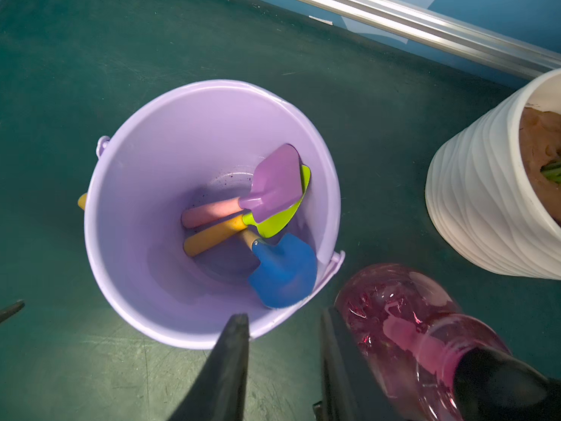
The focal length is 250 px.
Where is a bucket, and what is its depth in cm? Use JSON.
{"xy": [180, 158], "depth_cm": 30.2}
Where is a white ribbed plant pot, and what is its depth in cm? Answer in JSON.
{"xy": [490, 217], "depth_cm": 26.8}
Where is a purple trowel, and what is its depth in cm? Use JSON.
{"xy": [276, 192], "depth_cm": 27.5}
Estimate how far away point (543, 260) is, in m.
0.247
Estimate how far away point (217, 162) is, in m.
0.359
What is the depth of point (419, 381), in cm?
19.4
